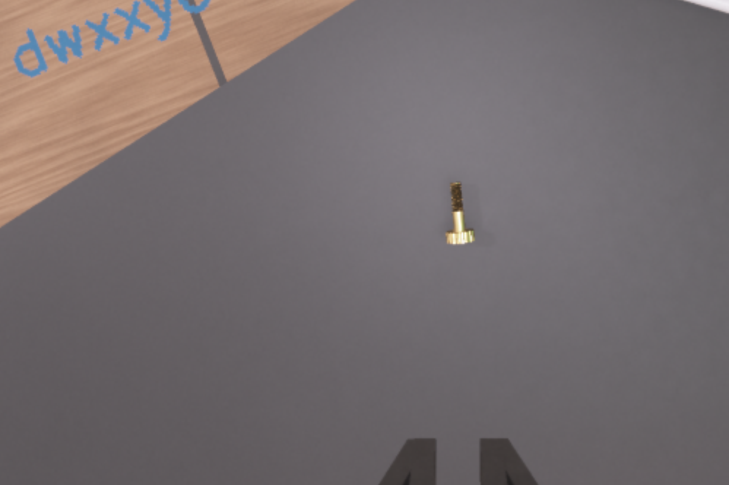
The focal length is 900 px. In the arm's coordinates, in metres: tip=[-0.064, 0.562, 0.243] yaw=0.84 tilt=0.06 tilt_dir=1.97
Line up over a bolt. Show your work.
Bolt: at (459, 227)
Where the gripper would land: (442, 241)
Offset right in the image: about 0.007 m
Offset up in the image: about 0.006 m
Image right, in the arm's axes = (cos(yaw), sin(yaw)) = (cos(0.84), sin(0.84)) = (0.667, 0.745)
Image up, in the arm's axes = (-sin(yaw), cos(yaw)) = (-0.745, 0.667)
Move = offset right * image right + offset up * image up = 0.007 * (0.667, 0.745) + 0.006 * (-0.745, 0.667) = (0.000, 0.009) m
New position = tip + move = (-0.064, 0.562) + (0.000, 0.009) = (-0.064, 0.571) m
Length of the move = sqrt(0.000^2 + 0.009^2) = 0.009 m
Lined up already (within 0.02 m)? 0.009 < 0.02, so yes
